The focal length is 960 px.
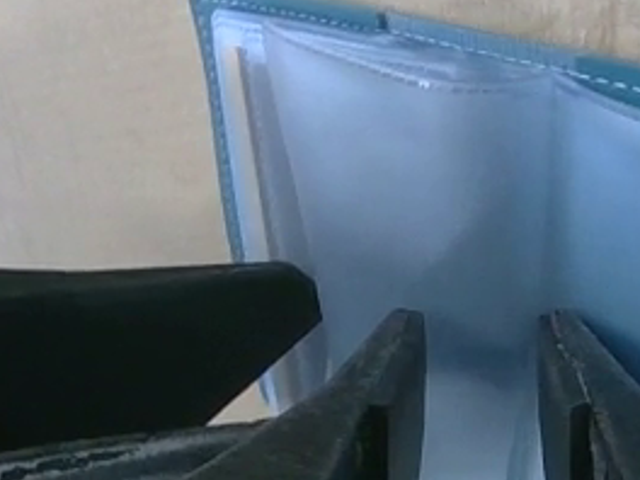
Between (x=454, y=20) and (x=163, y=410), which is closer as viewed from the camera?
(x=454, y=20)

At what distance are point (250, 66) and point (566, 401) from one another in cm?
10.6

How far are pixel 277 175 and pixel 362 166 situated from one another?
0.030m

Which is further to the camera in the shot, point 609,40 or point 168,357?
point 168,357

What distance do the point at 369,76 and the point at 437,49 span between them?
0.012 meters

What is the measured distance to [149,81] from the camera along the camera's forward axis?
249 mm

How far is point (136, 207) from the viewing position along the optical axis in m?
0.284

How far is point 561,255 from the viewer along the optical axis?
0.138 metres

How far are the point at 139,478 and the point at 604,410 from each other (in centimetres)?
6.0

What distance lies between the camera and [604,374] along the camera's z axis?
11.0cm

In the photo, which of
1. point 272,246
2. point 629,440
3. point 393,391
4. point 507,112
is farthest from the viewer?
point 272,246

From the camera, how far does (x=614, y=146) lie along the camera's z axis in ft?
0.407

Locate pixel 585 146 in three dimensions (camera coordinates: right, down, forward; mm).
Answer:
(37, -13, 128)

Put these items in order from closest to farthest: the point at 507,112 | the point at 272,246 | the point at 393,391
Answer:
the point at 393,391, the point at 507,112, the point at 272,246

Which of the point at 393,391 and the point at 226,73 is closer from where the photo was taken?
the point at 393,391

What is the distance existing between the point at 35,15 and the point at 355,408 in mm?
230

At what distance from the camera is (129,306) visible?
6.92 inches

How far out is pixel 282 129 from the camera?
0.182 m

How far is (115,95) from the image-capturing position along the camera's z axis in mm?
270

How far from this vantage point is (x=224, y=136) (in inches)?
8.33

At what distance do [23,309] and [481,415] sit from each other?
0.081 meters

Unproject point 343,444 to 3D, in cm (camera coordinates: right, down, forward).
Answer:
(0.2, 2.0, 9.3)

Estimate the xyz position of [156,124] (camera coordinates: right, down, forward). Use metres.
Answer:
(-0.041, -0.029, 0.253)
